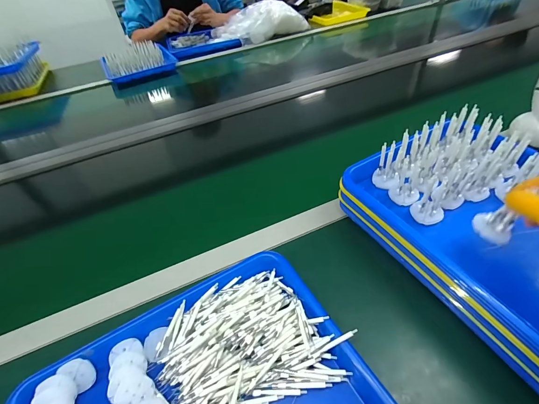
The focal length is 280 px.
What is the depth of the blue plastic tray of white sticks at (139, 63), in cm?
103.7
